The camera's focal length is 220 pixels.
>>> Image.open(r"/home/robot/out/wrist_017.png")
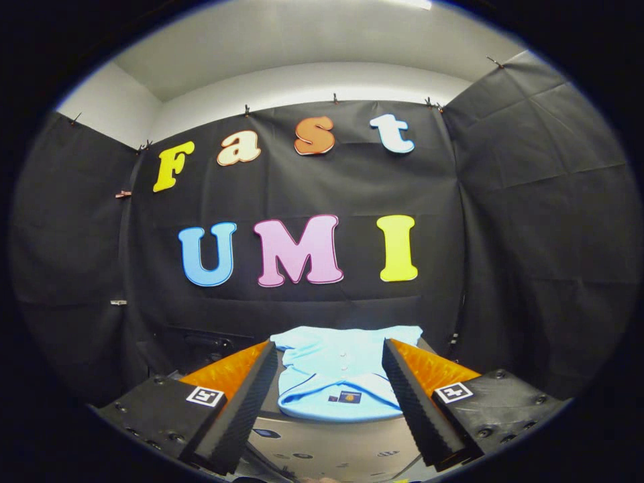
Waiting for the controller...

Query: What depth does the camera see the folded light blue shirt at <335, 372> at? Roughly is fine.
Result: I'd say 12 inches.
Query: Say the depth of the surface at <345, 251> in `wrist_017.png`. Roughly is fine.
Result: Roughly 35 inches from the viewpoint.
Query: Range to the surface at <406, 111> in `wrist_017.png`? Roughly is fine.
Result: Looks like 37 inches.
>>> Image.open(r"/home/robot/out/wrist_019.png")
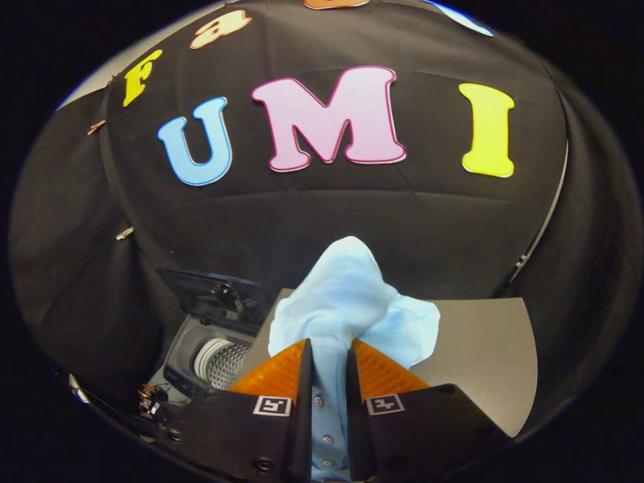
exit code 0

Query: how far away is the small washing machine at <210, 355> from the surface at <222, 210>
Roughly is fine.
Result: They're about 22 inches apart.
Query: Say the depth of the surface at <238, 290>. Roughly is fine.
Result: I'd estimate 16 inches.
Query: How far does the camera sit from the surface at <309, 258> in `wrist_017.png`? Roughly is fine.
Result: 35 inches from the camera.
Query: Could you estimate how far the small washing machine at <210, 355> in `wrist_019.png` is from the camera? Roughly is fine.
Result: Approximately 22 inches.
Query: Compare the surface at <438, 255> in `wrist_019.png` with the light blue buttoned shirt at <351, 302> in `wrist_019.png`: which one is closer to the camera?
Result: Pretty sure it's the light blue buttoned shirt at <351, 302> in `wrist_019.png`.
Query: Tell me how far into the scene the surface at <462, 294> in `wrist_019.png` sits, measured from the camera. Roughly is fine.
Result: Roughly 29 inches.
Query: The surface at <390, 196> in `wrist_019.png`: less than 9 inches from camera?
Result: no
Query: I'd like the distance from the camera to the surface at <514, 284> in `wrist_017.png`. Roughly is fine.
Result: 22 inches from the camera.
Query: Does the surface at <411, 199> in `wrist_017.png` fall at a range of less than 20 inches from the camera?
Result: no
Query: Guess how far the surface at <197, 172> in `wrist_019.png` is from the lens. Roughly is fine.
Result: It's about 24 inches away.
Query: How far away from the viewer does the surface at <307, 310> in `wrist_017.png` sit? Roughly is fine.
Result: Estimated at 34 inches.
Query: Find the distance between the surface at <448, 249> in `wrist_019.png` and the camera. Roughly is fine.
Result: The camera is 24 inches from the surface at <448, 249> in `wrist_019.png`.
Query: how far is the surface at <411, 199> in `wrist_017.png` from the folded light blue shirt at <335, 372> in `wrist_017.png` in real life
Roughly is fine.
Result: 33 inches
